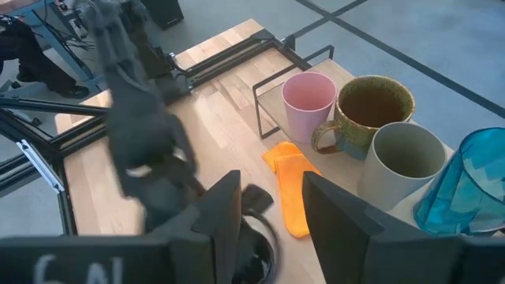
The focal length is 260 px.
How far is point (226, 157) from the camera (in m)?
0.643
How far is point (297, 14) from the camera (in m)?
2.378
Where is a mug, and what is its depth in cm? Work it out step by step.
Position in the image: (374, 103)
Opposite edges: (344, 151), (392, 79)
Apparent size = sqrt((392 - 344)^2 + (151 - 79)^2) = 87 px
Physical size ≈ 12.6 cm
Depth = focal length * physical size / apparent size = 260 * 12.6 / 87 = 37.7 cm
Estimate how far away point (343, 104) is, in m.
0.401
